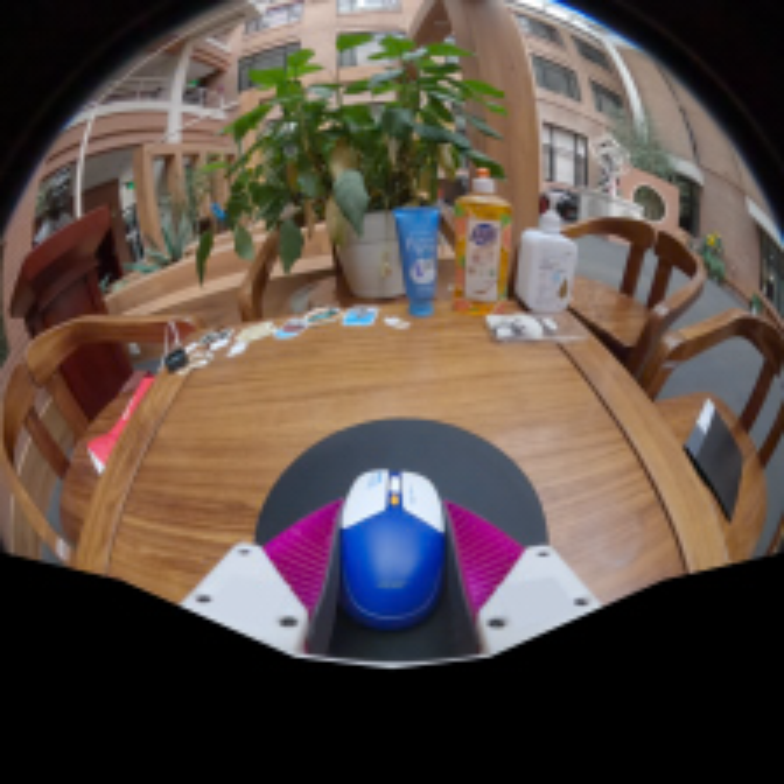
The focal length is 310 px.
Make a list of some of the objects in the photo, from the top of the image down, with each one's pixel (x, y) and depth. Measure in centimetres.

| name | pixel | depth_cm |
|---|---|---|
| yellow dish soap bottle | [481, 218] | 34.6 |
| blue squeeze tube | [418, 225] | 36.6 |
| white pump bottle | [544, 281] | 40.3 |
| wooden chair | [253, 306] | 71.8 |
| small sticker | [358, 316] | 45.6 |
| small sticker | [320, 316] | 46.6 |
| small sticker | [292, 327] | 44.6 |
| wooden chair | [631, 330] | 71.2 |
| small sticker | [260, 330] | 45.0 |
| black round mouse pad | [470, 474] | 23.0 |

